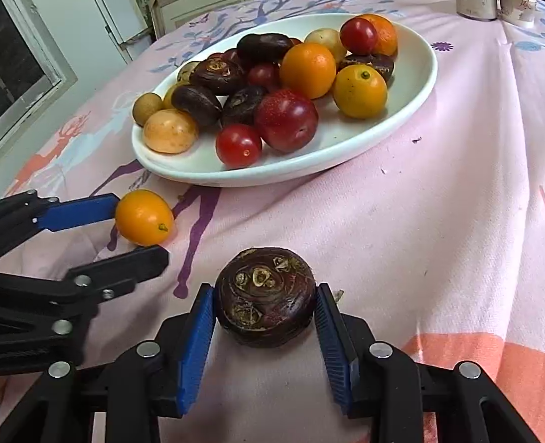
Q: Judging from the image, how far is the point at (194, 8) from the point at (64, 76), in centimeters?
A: 68.7
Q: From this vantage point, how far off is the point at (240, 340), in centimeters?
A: 10.8
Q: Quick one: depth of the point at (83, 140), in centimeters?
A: 34.2
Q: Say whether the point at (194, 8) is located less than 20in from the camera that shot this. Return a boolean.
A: False
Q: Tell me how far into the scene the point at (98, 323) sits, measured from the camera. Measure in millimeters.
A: 160
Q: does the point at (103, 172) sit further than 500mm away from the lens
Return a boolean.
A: False
